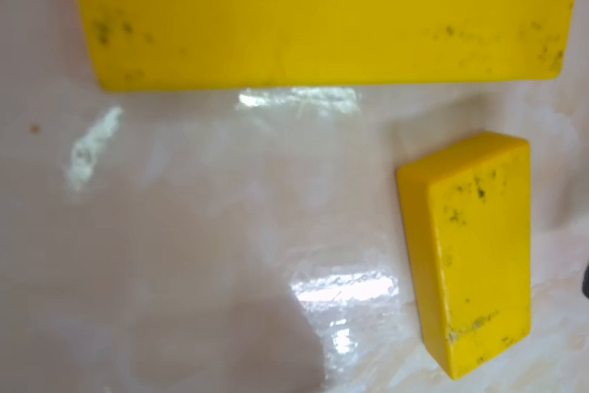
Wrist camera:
Jaw opening for the long yellow block at (464, 189)? Measure in cm. Digits only.
3
What length does the long yellow block at (464, 189) have? Measure in cm. Digits only.
6
